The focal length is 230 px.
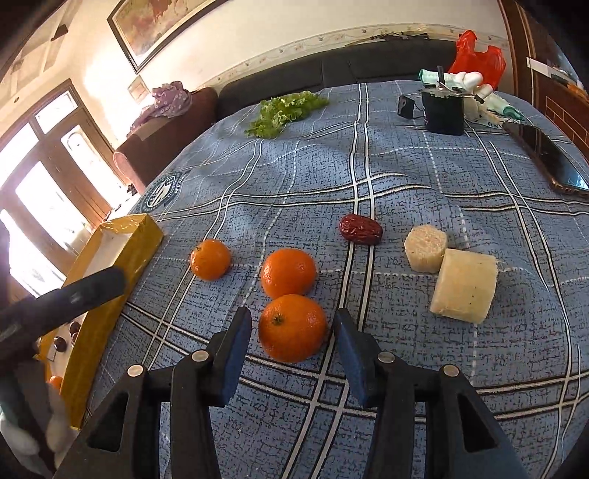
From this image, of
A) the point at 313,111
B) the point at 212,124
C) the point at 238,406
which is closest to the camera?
the point at 238,406

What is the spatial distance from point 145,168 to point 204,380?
4.789 feet

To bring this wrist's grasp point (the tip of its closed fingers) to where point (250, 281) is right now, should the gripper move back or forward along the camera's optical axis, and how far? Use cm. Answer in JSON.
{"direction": "forward", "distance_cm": 4.3}

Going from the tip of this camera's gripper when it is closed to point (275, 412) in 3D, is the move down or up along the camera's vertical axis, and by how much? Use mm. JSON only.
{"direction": "down", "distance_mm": 52}

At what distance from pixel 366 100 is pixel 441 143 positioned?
0.24m

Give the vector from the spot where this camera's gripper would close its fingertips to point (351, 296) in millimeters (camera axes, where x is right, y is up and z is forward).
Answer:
(36, 11, 5)

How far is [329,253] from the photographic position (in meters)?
0.16

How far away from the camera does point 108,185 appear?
2.29 metres

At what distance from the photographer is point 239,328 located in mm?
95

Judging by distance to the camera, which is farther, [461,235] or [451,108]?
[451,108]

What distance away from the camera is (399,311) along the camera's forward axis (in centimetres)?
11.7

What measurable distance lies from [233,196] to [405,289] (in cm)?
20.0

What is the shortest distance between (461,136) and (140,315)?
15.88 inches

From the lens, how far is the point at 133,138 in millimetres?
987

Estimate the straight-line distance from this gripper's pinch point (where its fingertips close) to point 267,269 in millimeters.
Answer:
32

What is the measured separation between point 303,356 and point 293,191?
162 millimetres

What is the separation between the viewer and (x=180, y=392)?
5.4 centimetres

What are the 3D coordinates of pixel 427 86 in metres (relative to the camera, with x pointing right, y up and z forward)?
(0.176, 0.216, 0.190)

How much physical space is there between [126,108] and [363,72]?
101.64 inches

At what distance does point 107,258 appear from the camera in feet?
1.01

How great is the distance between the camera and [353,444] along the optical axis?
0.261 ft

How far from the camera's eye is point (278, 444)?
0.296 feet

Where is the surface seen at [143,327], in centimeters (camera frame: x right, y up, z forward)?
(-14.8, -7.3, 18.2)

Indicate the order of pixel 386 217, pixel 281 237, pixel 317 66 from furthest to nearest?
pixel 317 66
pixel 281 237
pixel 386 217

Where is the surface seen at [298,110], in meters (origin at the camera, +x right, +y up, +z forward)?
(0.014, 0.263, 0.354)

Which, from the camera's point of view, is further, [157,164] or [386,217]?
[157,164]

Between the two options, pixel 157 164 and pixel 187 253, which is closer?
pixel 187 253
